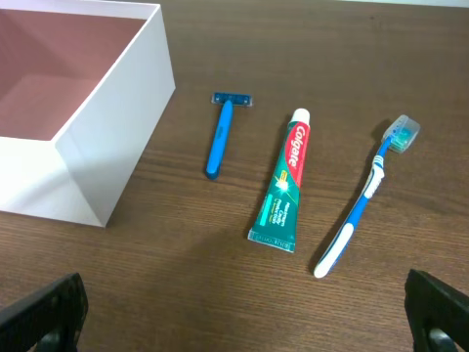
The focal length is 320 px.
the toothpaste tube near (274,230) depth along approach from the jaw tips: 4.9 inches
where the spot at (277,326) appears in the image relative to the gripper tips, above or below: below
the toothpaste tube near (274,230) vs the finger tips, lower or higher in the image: higher
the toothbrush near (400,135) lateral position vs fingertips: 5.9 inches to the right
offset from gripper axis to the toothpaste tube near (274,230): 1.0 inches to the right / 2.5 inches down
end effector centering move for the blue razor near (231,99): 0.3 inches to the left / 0.1 inches up
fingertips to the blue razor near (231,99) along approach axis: 10.7 inches
